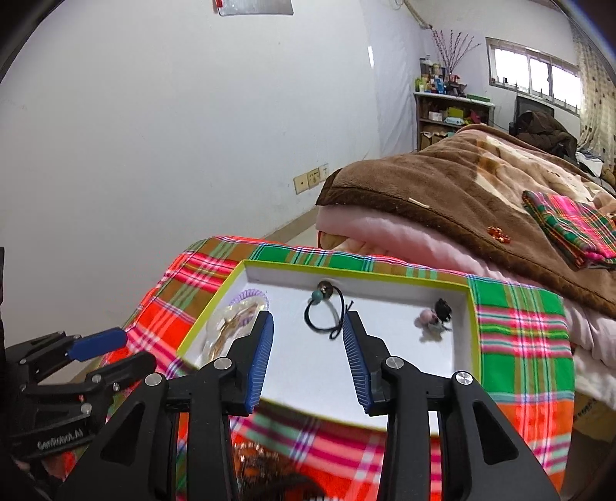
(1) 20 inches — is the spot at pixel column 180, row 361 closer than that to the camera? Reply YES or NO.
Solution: YES
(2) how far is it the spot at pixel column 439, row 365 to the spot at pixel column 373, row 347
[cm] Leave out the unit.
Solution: 15
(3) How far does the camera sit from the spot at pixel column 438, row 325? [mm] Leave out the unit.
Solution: 200
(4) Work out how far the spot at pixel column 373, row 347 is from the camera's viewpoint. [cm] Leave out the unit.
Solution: 9
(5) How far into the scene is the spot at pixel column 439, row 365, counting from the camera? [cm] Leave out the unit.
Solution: 18
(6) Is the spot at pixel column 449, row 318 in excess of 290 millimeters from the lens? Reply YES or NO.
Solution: NO
